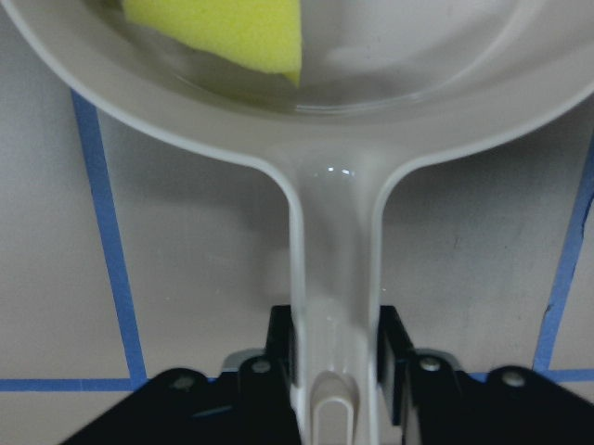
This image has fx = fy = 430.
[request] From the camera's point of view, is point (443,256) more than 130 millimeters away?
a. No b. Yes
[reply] b
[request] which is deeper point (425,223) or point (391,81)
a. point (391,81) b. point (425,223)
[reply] b
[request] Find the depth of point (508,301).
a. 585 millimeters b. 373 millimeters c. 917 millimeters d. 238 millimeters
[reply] d
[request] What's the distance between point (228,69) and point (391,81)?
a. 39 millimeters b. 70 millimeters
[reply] b
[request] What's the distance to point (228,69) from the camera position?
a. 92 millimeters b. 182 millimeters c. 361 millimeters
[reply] b
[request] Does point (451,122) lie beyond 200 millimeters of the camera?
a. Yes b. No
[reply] b
